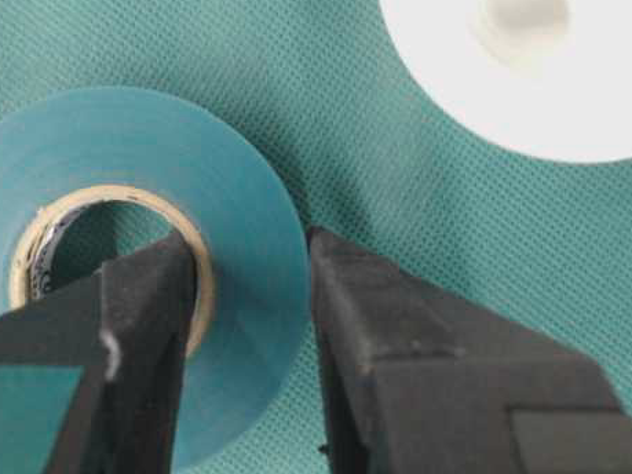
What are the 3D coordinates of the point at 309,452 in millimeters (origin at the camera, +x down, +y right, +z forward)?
(43, -1, 179)

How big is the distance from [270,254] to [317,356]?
2.1 cm

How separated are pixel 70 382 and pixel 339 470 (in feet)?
0.161

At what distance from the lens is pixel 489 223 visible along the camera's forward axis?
0.180 meters

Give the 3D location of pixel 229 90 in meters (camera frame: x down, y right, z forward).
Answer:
(-0.029, -0.017, 0.177)

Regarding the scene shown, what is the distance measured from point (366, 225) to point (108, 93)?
0.195ft

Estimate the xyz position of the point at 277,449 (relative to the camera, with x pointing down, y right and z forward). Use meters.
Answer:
(0.042, -0.008, 0.178)

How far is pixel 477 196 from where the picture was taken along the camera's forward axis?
0.180 meters

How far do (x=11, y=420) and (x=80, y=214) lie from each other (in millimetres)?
98

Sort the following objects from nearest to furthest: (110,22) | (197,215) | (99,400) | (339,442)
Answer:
(99,400)
(339,442)
(197,215)
(110,22)

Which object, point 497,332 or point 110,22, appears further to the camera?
point 110,22

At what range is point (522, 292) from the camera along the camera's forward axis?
18.0 centimetres

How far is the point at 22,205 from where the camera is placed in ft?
0.479

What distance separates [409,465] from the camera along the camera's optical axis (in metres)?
0.078

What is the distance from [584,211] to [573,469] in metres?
0.110

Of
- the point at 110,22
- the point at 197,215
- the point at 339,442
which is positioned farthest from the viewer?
the point at 110,22

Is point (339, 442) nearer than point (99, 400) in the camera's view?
No

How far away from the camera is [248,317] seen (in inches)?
5.80

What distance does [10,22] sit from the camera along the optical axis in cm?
17.4

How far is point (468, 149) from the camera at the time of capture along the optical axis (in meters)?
0.179

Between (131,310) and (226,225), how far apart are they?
4.2 centimetres

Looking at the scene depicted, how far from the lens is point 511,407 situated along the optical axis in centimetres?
8.2

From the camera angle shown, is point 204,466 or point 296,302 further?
point 204,466
